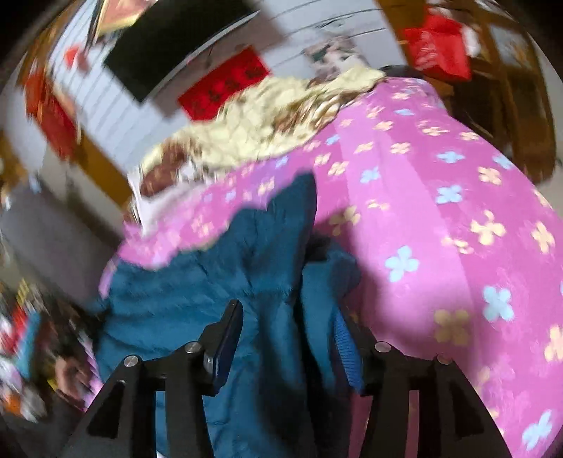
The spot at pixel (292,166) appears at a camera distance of 469 mm.
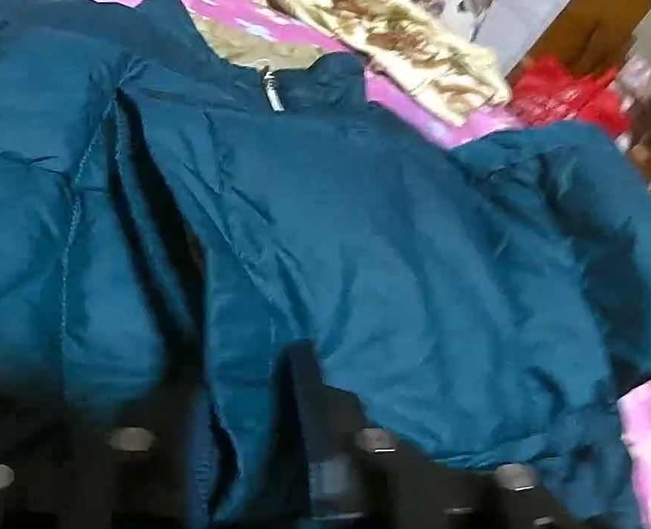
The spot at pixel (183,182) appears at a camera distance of 129 mm.
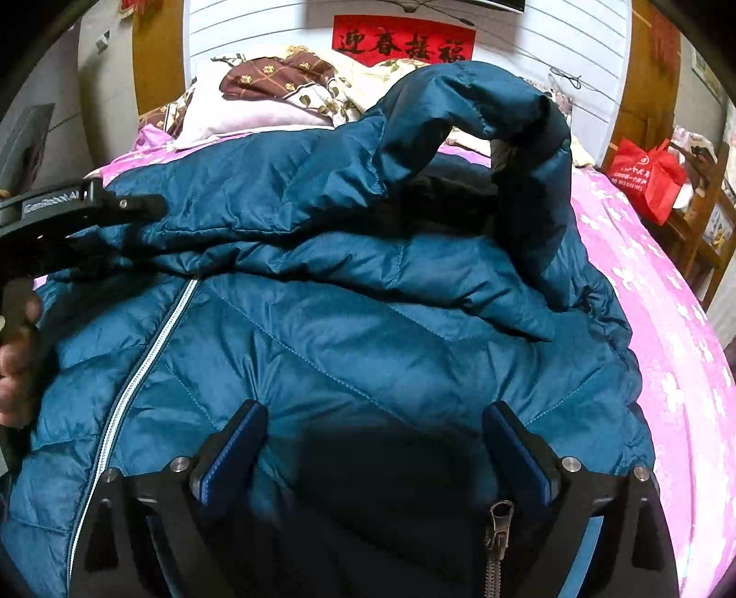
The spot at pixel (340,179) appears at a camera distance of 114 mm.
